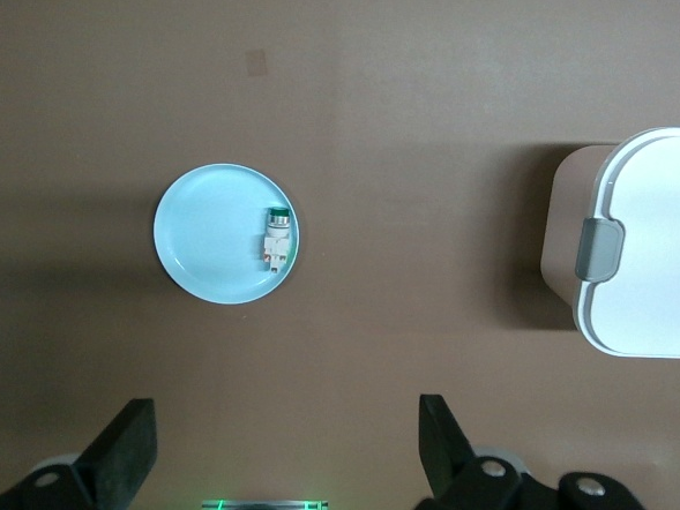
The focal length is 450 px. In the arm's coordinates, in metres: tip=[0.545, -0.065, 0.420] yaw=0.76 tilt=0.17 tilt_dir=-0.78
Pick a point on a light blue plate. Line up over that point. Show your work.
Light blue plate: pixel (213, 212)
Going straight down, the gripper lands at: (307, 202)
Gap right in the picture ≈ -0.122 m
Gap up in the picture ≈ -0.009 m
Picture right, in the arm's axes = (cos(yaw), sin(yaw)) = (cos(0.76), sin(0.76)) = (0.725, 0.689)
Picture up, in the arm's axes = (-sin(yaw), cos(yaw)) = (-0.689, 0.725)
Move = gap right × picture right + gap up × picture up = -0.122 × (0.725, 0.689) + (-0.009) × (-0.689, 0.725) = (-0.082, -0.091) m
Goal = tip + move = (0.545, -0.065) + (-0.082, -0.091) = (0.463, -0.156) m
Length of the move = √((-0.082)² + (-0.091)²) = 0.122 m
Lined up before moving (within 0.02 m)? 0.122 ≥ 0.02, so no
